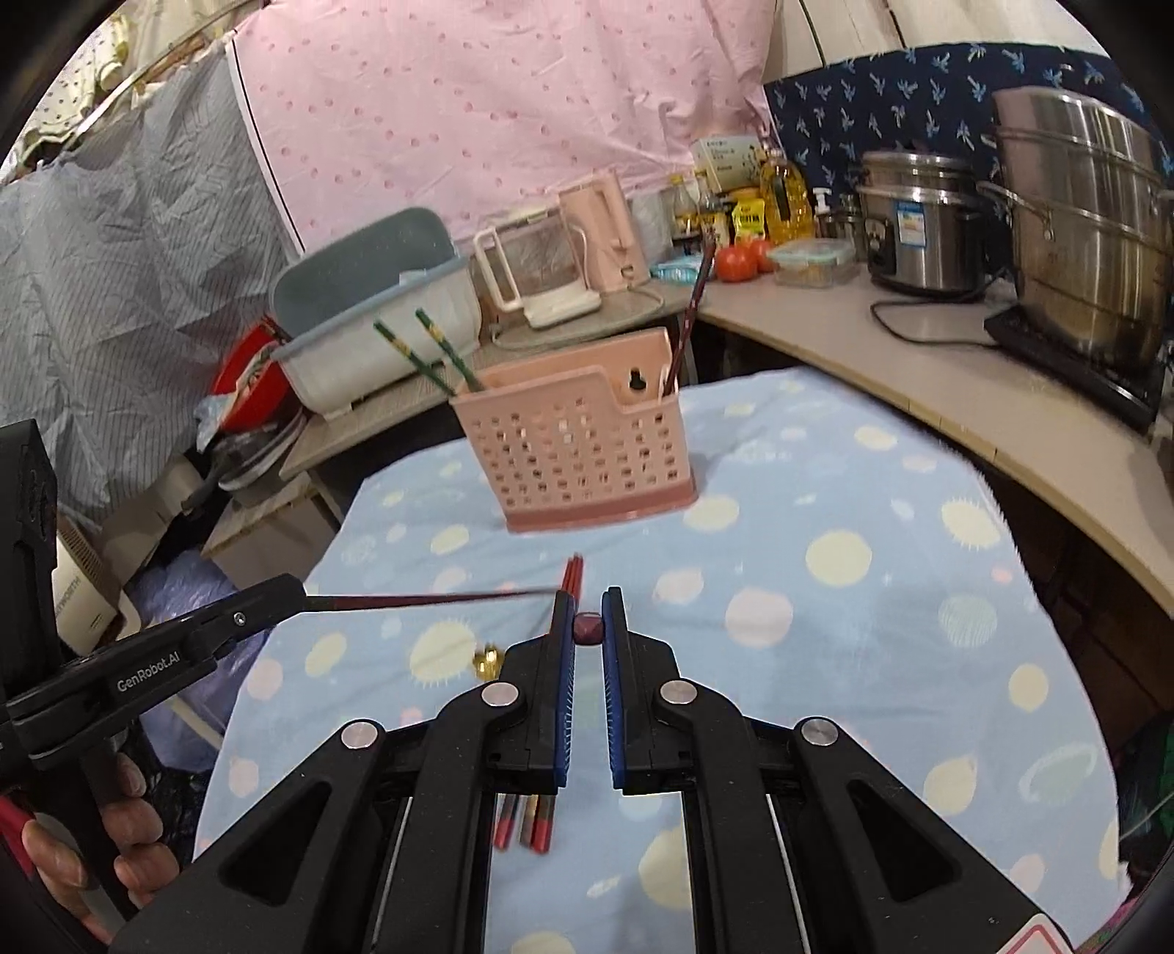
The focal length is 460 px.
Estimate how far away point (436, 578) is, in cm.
41.4
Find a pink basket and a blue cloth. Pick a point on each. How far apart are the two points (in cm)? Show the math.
Pink basket: at (572, 448), depth ≈ 37.6 cm
Blue cloth: at (841, 571), depth ≈ 29.3 cm
Offset in the image plane ≈ 21.9 cm
Depth offset = 37.6 - 29.3 = 8.3 cm
Distance = √(offset in the image plane² + depth offset²) = √(21.9² + 8.3²) = 23.4 cm
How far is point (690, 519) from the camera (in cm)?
38.7
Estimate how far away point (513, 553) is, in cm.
41.6
